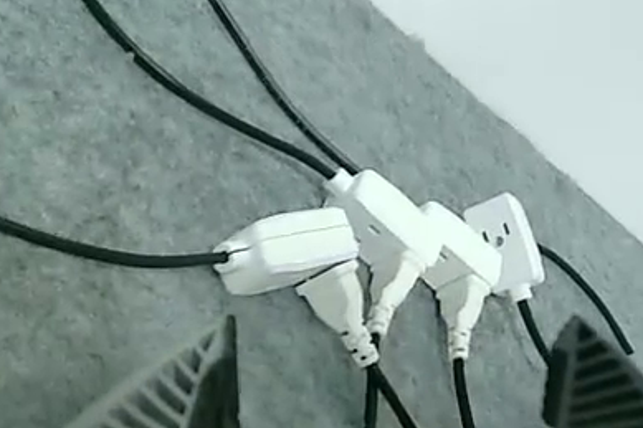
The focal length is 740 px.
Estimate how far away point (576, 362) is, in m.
0.105
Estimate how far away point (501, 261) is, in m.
0.355
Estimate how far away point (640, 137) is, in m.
0.546
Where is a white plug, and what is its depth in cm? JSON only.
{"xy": [501, 220], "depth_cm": 39.9}
